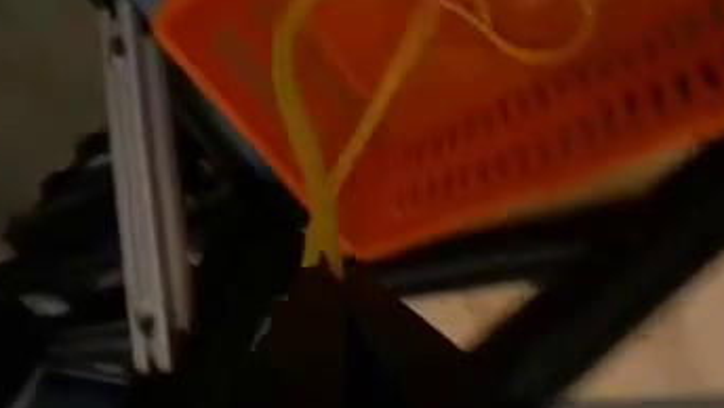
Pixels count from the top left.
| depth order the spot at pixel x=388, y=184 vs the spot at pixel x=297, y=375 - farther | the spot at pixel x=388, y=184 |
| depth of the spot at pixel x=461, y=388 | 0.07 m |
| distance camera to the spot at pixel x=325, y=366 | 0.07 m |
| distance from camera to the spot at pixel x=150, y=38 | 0.28 m |
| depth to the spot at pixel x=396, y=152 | 0.28 m |
